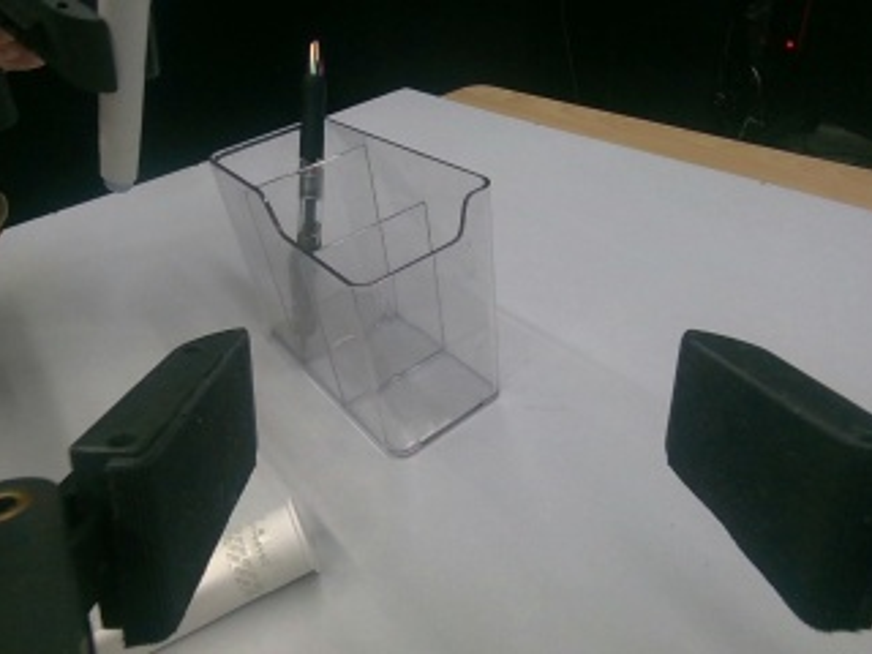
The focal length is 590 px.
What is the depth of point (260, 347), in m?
0.320
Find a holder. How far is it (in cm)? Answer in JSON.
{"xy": [393, 298], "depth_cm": 19.9}
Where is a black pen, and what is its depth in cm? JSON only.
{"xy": [309, 134], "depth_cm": 28.1}
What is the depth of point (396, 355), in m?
0.214
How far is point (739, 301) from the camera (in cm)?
29.4
